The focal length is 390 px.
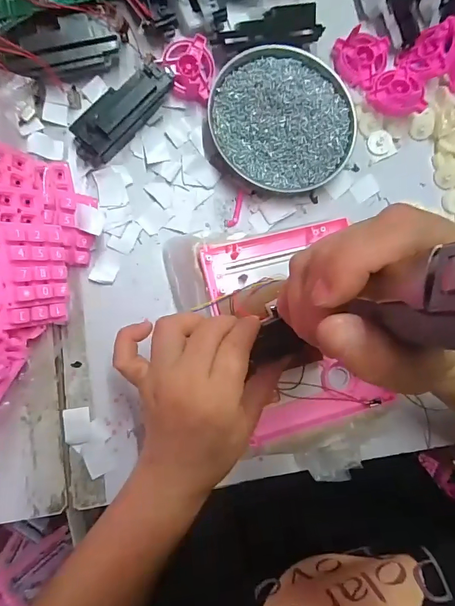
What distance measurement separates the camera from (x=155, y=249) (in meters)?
0.347

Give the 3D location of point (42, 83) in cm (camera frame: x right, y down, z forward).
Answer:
(-15.8, -18.9, 33.1)

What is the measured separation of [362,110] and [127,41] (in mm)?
232

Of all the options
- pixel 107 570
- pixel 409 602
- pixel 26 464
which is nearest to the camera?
pixel 409 602

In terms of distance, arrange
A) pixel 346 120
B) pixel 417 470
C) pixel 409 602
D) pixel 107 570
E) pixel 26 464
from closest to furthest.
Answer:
pixel 409 602
pixel 107 570
pixel 26 464
pixel 346 120
pixel 417 470

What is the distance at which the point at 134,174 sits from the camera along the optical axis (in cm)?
34.9

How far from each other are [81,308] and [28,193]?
0.338 ft

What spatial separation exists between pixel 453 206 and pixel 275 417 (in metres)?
0.280

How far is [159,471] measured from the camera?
268 millimetres

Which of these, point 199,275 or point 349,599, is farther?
point 199,275

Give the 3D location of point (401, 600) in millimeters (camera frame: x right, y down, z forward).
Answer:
(99, 169, 219)

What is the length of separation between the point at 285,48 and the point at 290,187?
0.421 ft

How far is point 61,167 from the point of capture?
31.8 centimetres

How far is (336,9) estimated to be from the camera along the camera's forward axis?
1.344ft

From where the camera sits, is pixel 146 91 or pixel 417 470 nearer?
pixel 146 91

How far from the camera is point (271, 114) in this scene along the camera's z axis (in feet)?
1.154

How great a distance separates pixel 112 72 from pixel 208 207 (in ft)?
0.497

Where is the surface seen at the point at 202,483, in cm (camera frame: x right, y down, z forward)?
(-1.7, 12.2, 26.1)

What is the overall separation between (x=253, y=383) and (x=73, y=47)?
0.317m

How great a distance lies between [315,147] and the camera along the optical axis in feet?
1.154

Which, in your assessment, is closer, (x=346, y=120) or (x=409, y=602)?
(x=409, y=602)

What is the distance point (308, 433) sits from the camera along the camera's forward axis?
12.65 inches

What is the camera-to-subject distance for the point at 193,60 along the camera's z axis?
35.0 cm
